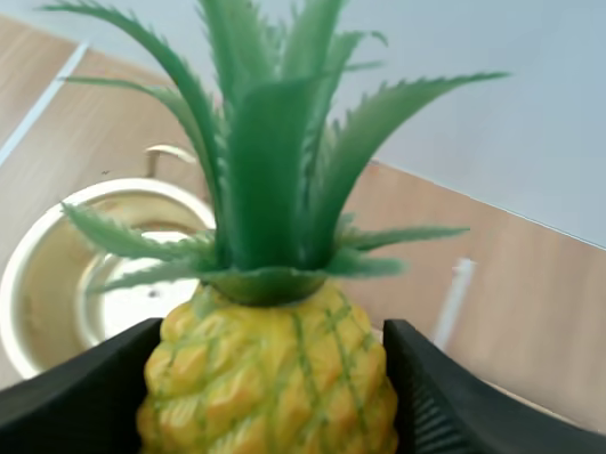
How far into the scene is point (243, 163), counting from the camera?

3.0 inches

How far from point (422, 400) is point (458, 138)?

11.6 inches

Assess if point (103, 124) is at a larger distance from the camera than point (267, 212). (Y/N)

Y

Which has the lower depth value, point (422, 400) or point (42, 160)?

Point (422, 400)

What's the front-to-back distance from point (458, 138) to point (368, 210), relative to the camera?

2.6 inches

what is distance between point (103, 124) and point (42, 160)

2.6 inches

